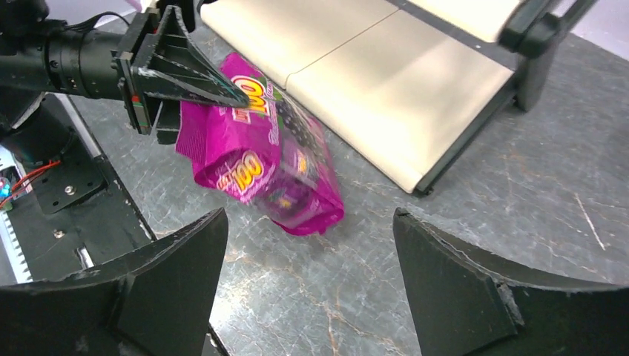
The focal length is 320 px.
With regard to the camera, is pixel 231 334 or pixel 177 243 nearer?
pixel 177 243

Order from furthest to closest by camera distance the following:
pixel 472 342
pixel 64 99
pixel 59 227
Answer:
pixel 64 99
pixel 59 227
pixel 472 342

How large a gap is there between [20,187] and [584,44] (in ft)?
2.754

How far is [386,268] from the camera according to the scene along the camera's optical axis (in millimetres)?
337

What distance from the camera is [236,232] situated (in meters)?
0.358

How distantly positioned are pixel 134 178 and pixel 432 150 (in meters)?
0.365

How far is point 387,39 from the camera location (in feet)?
1.602

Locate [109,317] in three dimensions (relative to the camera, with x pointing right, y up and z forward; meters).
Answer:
(-0.040, -0.027, 0.063)

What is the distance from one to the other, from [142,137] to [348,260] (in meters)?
0.313

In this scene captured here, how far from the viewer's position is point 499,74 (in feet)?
1.457

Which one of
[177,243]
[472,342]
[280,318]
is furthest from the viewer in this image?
[280,318]

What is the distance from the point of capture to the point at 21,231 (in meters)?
0.355

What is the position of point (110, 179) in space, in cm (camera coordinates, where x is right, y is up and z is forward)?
(-25.0, -0.1, 39.2)

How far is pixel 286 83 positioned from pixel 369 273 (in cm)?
27.9

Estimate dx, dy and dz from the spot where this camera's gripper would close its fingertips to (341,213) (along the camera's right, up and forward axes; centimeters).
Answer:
(3.0, -1.7, 16.6)

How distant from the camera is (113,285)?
6.5 cm

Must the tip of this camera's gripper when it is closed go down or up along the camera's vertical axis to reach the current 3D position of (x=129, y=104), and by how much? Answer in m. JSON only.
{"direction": "up", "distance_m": 0.077}

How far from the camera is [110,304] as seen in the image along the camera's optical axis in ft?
0.207

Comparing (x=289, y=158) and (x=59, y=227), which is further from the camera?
(x=59, y=227)

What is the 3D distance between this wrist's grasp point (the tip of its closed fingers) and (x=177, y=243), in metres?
0.065

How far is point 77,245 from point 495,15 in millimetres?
433

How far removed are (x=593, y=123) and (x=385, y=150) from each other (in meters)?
0.306

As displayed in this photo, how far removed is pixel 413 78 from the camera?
1.463 ft

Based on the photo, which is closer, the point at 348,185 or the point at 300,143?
the point at 300,143

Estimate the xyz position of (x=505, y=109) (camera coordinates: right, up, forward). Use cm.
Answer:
(27.2, 9.8, 44.9)

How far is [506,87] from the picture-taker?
312 mm

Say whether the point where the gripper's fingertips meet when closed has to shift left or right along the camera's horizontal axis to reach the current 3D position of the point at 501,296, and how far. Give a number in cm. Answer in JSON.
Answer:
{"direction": "right", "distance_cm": 4.0}
